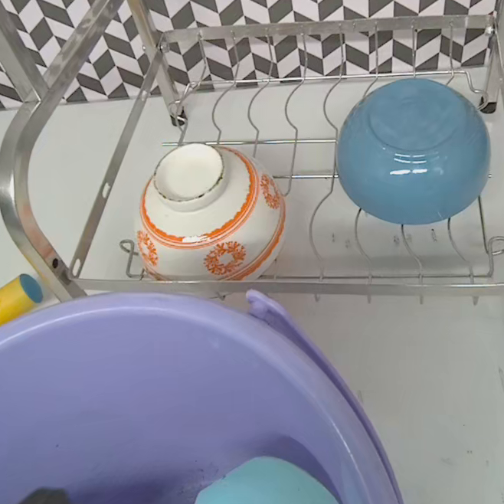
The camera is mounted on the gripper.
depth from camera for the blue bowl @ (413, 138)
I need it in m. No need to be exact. 0.35
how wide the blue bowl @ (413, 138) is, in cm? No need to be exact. 10
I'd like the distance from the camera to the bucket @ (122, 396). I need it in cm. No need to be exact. 23
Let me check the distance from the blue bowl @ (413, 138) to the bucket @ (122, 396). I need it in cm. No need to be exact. 23
